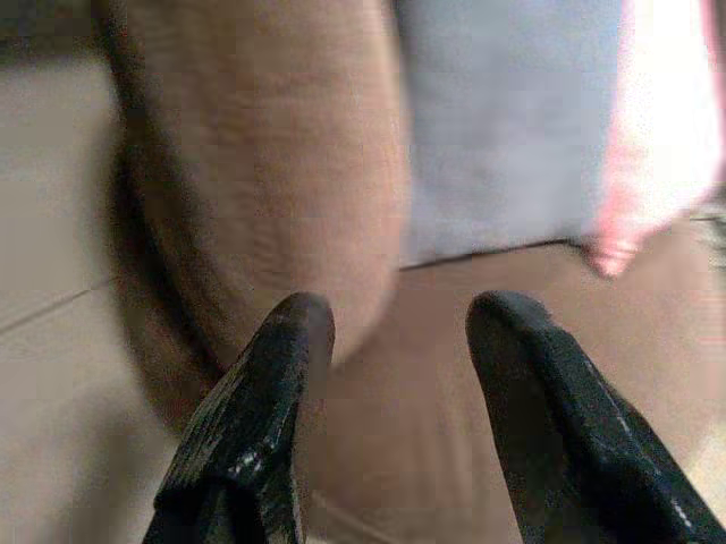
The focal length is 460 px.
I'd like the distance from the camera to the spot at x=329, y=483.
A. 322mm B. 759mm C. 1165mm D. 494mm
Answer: A.
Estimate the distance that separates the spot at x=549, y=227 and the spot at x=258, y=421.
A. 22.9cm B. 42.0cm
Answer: B.
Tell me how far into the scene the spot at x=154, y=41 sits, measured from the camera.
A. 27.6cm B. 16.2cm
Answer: B.
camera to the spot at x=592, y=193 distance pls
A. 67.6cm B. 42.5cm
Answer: B.
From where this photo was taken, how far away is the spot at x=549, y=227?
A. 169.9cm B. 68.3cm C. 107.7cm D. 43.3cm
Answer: D.
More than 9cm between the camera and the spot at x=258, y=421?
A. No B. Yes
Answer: A.
